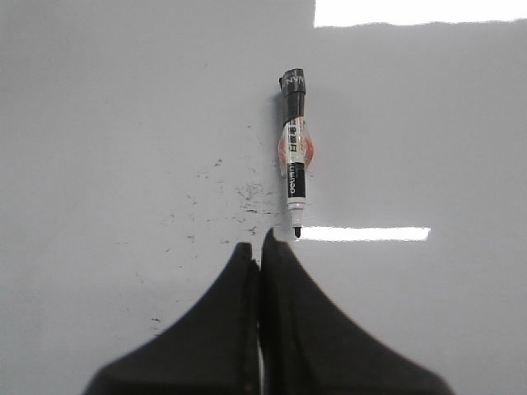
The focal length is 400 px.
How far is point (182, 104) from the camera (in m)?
0.355
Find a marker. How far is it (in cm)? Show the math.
Pixel: (295, 146)
Opposite edges: (296, 69), (296, 236)
Size in pixels = 236 - 69 = 167 px
Real size ≈ 13.5 cm
Depth = focal length × real size / size in pixels = 400 × 13.5 / 167 = 32.3 cm
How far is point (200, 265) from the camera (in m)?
0.329
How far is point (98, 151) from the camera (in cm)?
34.8
